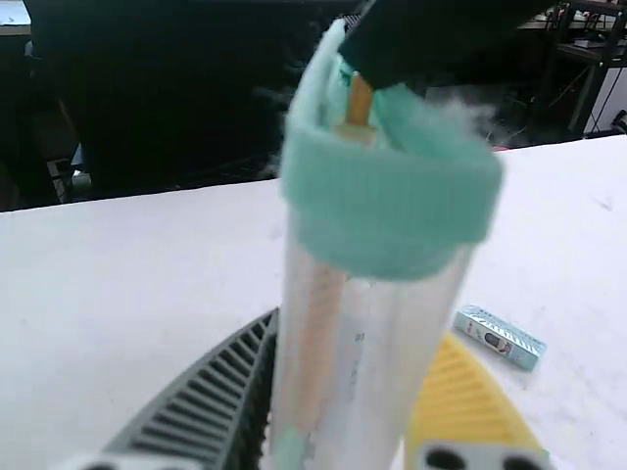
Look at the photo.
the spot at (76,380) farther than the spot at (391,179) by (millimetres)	195
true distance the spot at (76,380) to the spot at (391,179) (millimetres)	270
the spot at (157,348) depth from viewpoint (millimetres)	294
